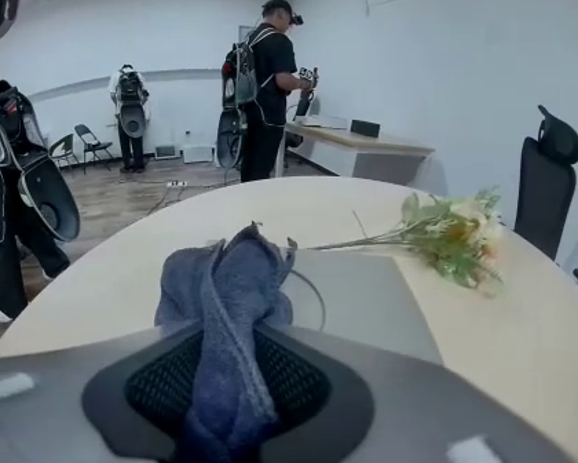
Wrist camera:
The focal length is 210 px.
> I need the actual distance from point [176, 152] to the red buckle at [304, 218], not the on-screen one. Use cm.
not in view
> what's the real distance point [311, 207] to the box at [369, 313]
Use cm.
26.0cm
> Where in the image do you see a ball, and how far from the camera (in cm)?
ball not found
